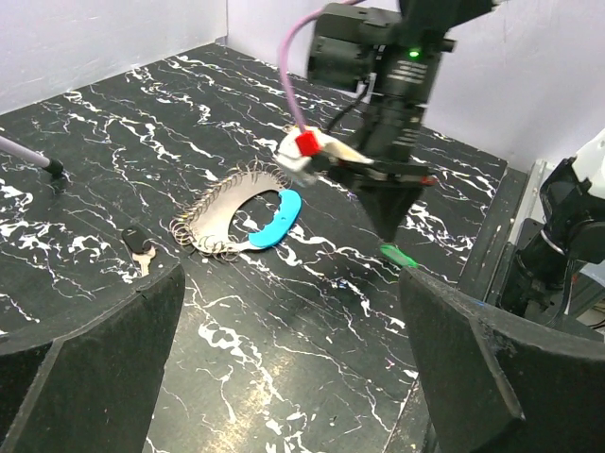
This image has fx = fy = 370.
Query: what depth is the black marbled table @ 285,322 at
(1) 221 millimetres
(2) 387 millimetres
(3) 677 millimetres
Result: 2
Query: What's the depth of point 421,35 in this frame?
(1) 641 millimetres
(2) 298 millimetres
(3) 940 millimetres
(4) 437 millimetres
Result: 2
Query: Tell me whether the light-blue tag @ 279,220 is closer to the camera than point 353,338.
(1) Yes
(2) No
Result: 2
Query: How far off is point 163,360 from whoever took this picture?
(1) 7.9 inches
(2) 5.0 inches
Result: 2
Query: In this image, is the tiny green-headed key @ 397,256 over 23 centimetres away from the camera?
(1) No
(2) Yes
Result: 2
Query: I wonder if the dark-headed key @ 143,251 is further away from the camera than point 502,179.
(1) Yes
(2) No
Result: 2
